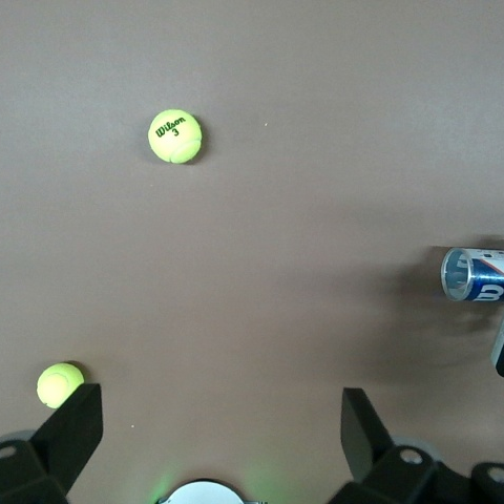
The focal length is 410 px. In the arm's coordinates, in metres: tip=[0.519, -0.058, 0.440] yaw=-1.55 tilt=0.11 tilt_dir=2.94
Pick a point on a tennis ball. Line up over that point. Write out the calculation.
Tennis ball: at (175, 135)
Spot straight below the gripper: (248, 238)
Offset right in the picture ≈ -0.087 m
Offset up in the picture ≈ 0.143 m
Picture right, in the arm's axes = (cos(yaw), sin(yaw)) = (cos(-1.55), sin(-1.55)) = (0.021, -1.000)
Picture up, in the arm's axes = (-sin(yaw), cos(yaw)) = (1.000, 0.021)
Move = offset right · picture right + offset up · picture up = -0.087 · (0.021, -1.000) + 0.143 · (1.000, 0.021) = (0.141, 0.090) m
New position = tip + move = (0.519, -0.058) + (0.141, 0.090) = (0.660, 0.032) m
Distance to move = √(0.141² + 0.090²) = 0.167 m
Already lined up (within 0.02 m)? 0.167 ≥ 0.02, so no
